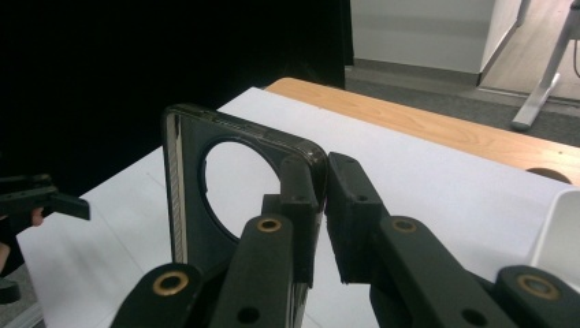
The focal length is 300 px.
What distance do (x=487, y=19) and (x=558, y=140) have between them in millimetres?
622

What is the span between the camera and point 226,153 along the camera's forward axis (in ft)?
1.663

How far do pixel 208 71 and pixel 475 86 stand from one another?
1367mm

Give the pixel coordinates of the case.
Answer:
(205, 178)

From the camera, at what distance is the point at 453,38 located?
1.510m

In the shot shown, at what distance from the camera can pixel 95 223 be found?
44.5 cm

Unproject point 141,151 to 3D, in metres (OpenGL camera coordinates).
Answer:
(-0.529, 0.045, -1.060)

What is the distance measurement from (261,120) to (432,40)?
1.423 m

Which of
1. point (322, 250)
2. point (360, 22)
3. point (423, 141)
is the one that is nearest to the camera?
point (322, 250)

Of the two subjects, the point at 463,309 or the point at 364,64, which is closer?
the point at 463,309

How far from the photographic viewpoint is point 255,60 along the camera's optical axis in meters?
1.406

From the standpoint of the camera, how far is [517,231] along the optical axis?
0.313 meters

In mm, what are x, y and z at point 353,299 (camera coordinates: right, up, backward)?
(64, -135, -293)

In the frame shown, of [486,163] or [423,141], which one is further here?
[423,141]

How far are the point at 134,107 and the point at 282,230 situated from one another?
3.563ft

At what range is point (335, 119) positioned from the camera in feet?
1.719

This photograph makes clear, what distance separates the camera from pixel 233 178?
45.8cm

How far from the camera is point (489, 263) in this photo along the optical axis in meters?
0.294
